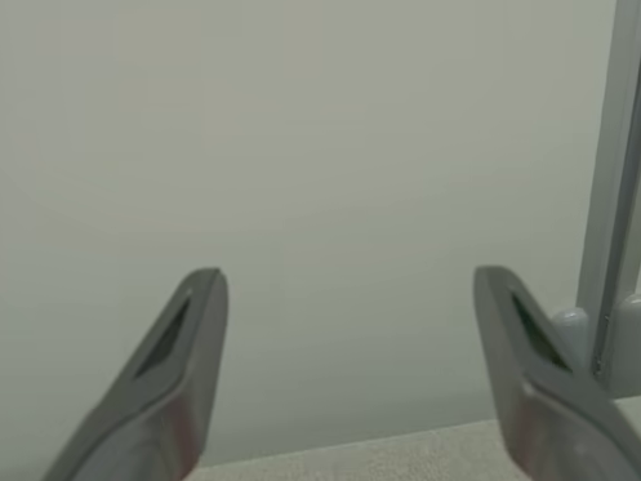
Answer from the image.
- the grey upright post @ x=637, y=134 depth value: 18.4 inches
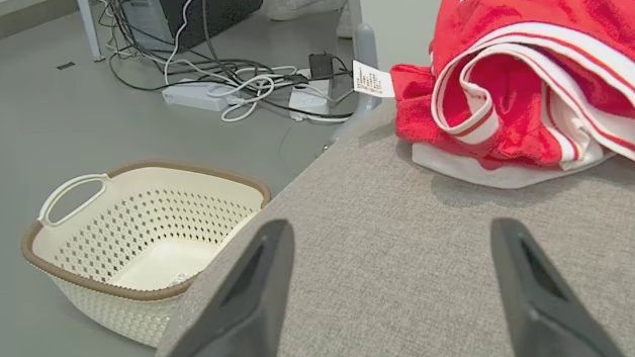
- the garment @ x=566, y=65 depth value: 9.6 inches
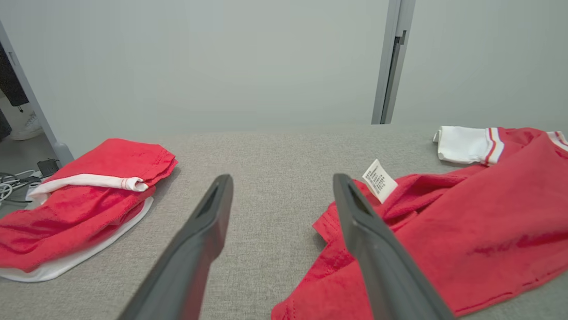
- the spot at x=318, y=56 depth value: 24.9 inches
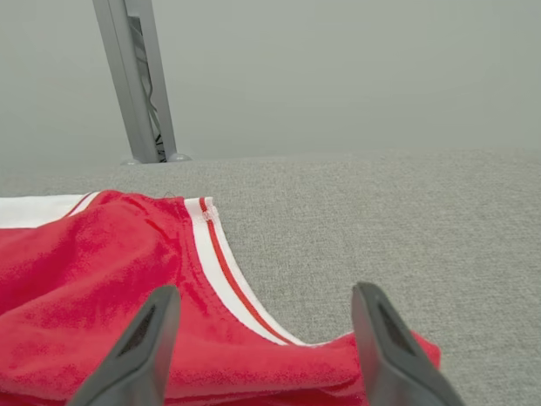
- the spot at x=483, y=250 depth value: 9.5 inches
